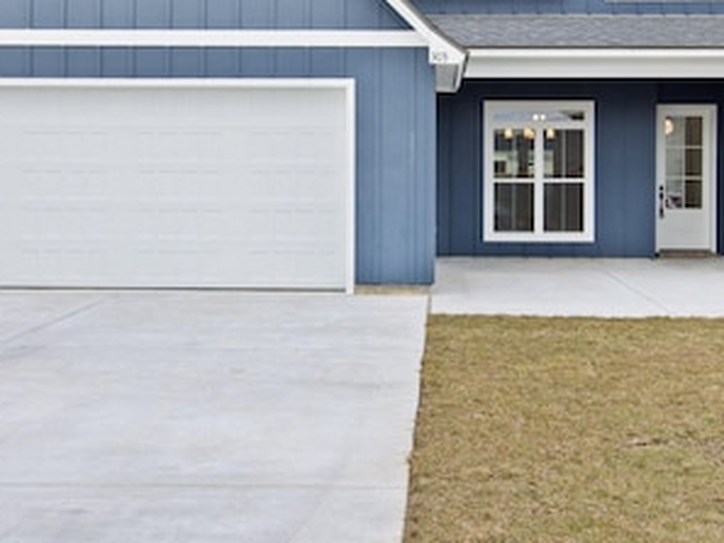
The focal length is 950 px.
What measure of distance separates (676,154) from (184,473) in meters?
12.5

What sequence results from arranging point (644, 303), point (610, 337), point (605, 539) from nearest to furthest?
point (605, 539) < point (610, 337) < point (644, 303)

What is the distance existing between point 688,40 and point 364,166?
16.9 feet

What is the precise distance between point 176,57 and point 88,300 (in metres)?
2.91

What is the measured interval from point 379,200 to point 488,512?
7.00m

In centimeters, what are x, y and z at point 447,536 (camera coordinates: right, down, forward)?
(34, 104, 382)

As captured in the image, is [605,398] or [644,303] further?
[644,303]

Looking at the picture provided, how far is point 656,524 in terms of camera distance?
3.89m

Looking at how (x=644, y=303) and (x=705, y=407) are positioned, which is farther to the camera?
(x=644, y=303)

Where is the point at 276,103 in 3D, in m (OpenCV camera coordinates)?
(-0.98, -1.95, 10.89)

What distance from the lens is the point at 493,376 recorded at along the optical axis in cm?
672

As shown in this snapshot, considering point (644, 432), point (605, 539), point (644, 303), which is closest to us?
point (605, 539)

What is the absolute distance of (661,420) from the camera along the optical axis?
18.0ft

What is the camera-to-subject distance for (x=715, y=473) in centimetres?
455

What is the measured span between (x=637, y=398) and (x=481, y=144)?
30.2ft

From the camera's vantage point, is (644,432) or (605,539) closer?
(605,539)

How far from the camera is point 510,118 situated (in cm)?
1476

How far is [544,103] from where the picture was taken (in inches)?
579

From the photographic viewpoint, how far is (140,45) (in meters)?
10.8

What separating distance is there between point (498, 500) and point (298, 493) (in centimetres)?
91

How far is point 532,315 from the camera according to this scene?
934 cm

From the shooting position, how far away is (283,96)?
1088 centimetres

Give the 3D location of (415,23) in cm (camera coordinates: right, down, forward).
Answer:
(60, -277, 1032)
